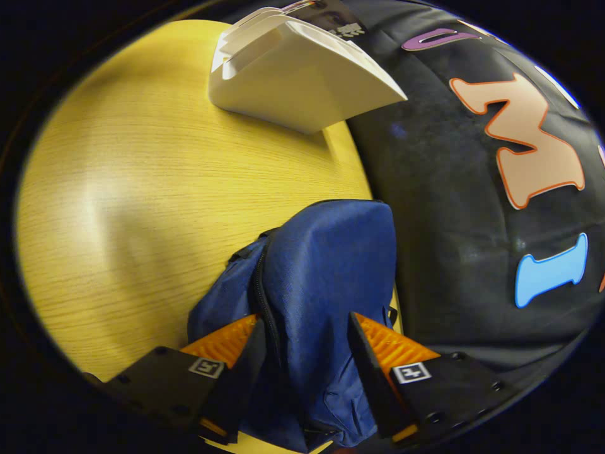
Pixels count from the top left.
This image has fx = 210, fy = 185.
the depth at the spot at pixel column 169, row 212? 143 mm
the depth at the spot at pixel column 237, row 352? 77 mm
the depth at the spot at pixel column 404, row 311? 481 mm
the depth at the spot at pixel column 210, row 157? 184 mm
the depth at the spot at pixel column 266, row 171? 243 mm
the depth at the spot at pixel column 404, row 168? 430 mm
